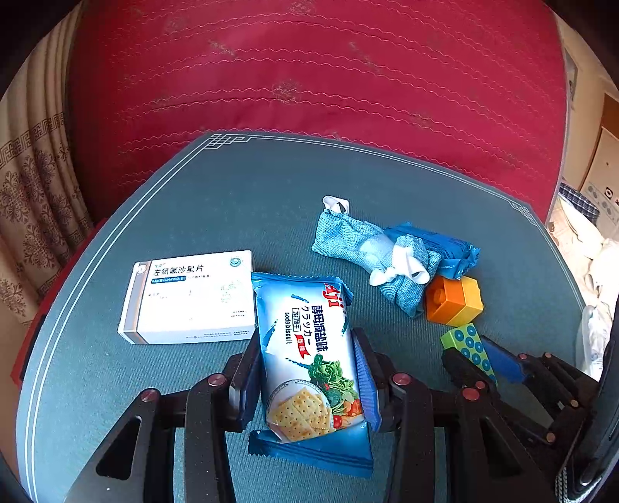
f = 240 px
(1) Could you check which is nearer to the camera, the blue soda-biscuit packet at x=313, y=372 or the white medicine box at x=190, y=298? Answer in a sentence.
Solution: Checking the blue soda-biscuit packet at x=313, y=372 against the white medicine box at x=190, y=298, the one with less depth is the blue soda-biscuit packet.
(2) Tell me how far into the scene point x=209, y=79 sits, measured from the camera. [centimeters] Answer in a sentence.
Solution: Measured from the camera, point x=209, y=79 is 36.4 cm away.
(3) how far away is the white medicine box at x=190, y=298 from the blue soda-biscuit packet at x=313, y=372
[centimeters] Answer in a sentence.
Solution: In the real scene, the blue soda-biscuit packet at x=313, y=372 and the white medicine box at x=190, y=298 are separated by 9.7 cm, point to point.
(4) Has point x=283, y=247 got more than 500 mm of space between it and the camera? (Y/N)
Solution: N
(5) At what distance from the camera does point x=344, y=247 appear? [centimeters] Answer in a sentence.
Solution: From where the picture was taken, point x=344, y=247 is about 18.6 cm away.
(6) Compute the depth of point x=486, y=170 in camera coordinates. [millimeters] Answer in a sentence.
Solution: The z-distance from the camera to point x=486, y=170 is 475 mm.
